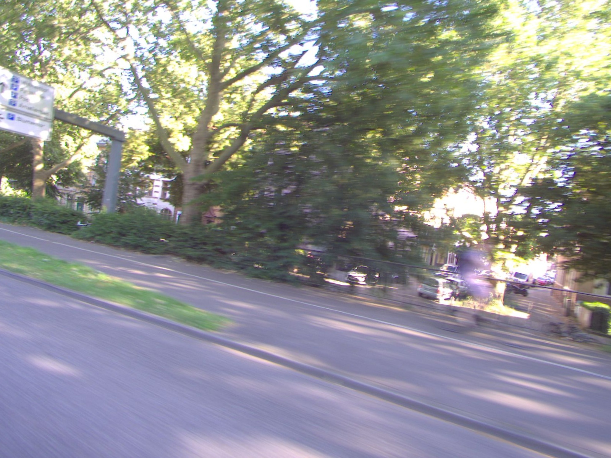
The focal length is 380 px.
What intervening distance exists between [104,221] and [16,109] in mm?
4614

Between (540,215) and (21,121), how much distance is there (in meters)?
20.8

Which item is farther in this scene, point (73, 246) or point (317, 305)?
point (73, 246)

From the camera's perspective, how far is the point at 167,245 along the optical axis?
1330 cm

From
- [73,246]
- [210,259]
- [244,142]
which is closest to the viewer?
[210,259]

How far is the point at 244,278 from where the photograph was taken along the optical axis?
10.8 meters

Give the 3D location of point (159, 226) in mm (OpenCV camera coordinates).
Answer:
(-5207, -96, 13597)

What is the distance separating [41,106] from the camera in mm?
13777

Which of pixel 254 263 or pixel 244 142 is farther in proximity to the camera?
pixel 244 142

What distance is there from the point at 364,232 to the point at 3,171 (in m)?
46.1

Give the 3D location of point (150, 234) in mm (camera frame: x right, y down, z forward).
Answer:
(-5611, 189, 13763)

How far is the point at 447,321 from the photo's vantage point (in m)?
7.01

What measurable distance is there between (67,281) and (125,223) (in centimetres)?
707

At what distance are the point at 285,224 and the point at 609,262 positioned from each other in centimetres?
1557

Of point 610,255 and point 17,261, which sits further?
point 610,255

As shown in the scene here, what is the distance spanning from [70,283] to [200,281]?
2.75 metres

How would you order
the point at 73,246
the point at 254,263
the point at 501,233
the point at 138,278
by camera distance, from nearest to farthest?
the point at 138,278
the point at 254,263
the point at 73,246
the point at 501,233

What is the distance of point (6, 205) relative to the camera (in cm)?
2033

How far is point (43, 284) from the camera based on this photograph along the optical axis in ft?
23.8

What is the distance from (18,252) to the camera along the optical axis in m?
10.2

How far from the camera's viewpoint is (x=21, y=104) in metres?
13.3

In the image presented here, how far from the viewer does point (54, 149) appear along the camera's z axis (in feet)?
115

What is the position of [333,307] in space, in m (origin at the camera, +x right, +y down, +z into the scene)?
(0.61, 1.62, 7.97)
